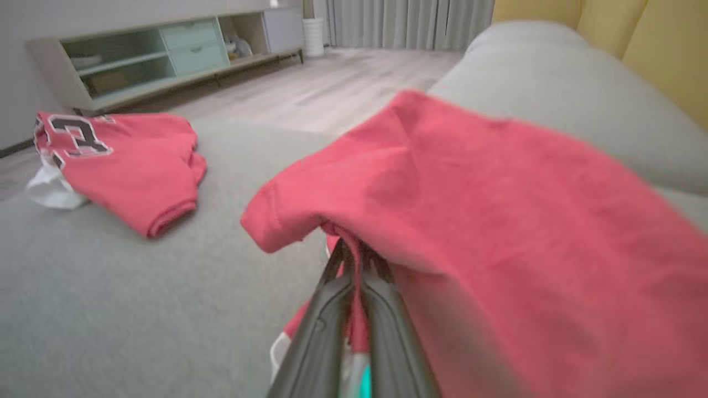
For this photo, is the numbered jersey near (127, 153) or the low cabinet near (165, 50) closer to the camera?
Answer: the numbered jersey
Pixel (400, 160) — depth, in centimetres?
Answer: 11.8 cm
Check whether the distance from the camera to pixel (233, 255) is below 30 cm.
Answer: yes
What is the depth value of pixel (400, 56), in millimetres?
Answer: 2877 mm
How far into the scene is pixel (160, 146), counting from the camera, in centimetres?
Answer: 32.7 cm
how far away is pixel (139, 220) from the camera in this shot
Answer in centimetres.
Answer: 22.7 cm
